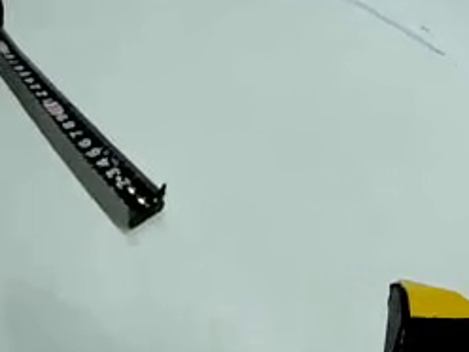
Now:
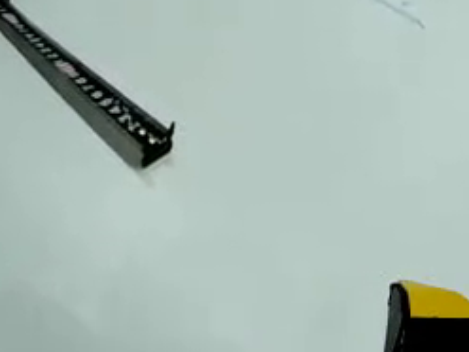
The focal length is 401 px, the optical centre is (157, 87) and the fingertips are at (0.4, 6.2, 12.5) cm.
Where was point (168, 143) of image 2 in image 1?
[159, 203]
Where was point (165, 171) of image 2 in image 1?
[154, 232]
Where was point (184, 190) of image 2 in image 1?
[175, 247]
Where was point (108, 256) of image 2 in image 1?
[97, 296]
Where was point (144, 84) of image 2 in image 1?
[138, 128]
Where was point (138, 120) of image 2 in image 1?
[128, 175]
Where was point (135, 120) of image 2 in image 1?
[124, 175]
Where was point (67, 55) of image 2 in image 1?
[56, 94]
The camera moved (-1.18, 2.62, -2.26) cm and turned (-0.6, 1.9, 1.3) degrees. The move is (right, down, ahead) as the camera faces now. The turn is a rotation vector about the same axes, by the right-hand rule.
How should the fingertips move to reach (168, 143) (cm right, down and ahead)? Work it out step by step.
Same point in image 1: (159, 203)
Lens distortion: small
Corrected for the turn = (159, 203) rotated by (0.6, -1.9, -1.3) degrees = (148, 199)
Shift in y = 199 − 143 = 56 px
Pixels from centre = 199 − 87 = 112 px
Depth = (focal length × move down − pixels from centre × move ahead) ÷ shift = (401 × 2.62 − 112 × (-2.26)) ÷ 56 = (1050.62 − (-253.12)) ÷ 56 = 1303.74 ÷ 56 = 23.3 cm
Right of the camera = (x − centre x) × depth ÷ focal length = (168 − 157) × 23.3 ÷ 401 = 0.6 cm
Down from the camera = (y − centre y) × depth ÷ focal length = (143 − 87) × 23.3 ÷ 401 = 3.3 cm
Offset = (right, down, depth) − fingertips = (0.6, 3.3, 23.3) − (0.4, 6.2, 12.5) = (0.2, -2.9, 10.8) cm
Between the fingers? no
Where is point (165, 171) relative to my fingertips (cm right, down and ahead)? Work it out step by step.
Same point in image 1: (154, 232)
Lens distortion: too large to triangulate
Estimated depth ≈ 23.3 cm
Right of the camera = (x − centre x) × depth ÷ focal length = (165 − 157) × 23.3 ÷ 401 = 0.5 cm
Down from the camera = (y − centre y) × depth ÷ focal length = (171 − 87) × 23.3 ÷ 401 = 4.9 cm
Offset = (right, down, depth) − fingertips = (0.5, 4.9, 23.3) − (0.4, 6.2, 12.5) = (0.1, -1.3, 10.8) cm
Between the fingers? no
